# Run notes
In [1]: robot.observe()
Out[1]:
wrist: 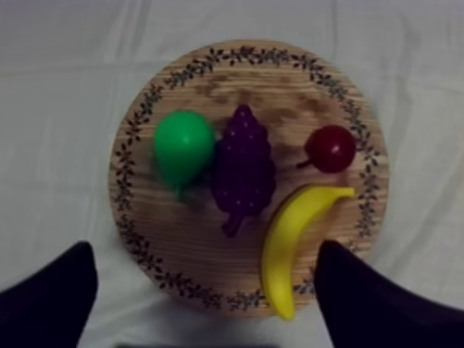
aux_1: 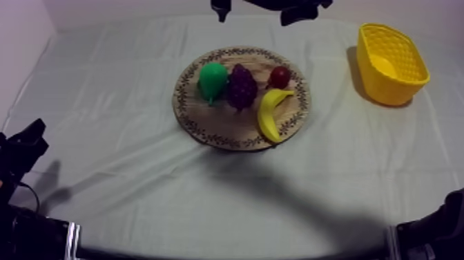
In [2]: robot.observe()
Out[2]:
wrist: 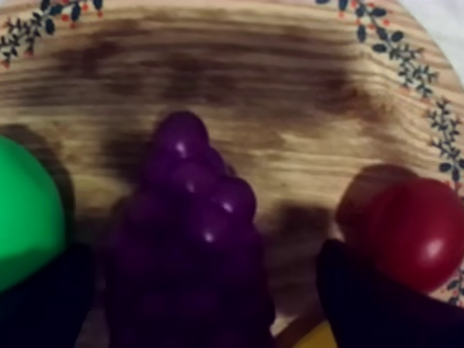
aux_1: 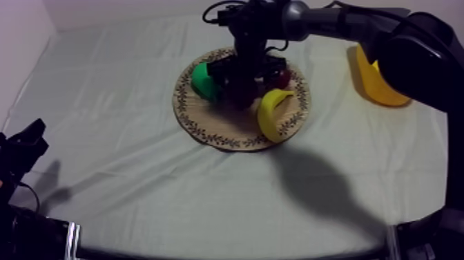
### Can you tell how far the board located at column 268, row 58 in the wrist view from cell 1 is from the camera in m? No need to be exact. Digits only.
0.39

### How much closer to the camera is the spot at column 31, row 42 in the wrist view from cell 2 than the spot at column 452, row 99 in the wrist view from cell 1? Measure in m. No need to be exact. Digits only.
0.24

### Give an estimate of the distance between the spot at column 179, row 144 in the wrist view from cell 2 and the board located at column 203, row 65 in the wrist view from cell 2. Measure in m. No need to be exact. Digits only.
0.05

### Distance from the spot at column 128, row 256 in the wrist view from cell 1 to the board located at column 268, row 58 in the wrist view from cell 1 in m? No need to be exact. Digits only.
0.27

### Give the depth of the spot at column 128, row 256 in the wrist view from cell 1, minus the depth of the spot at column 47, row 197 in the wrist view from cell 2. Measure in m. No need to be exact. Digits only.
0.28

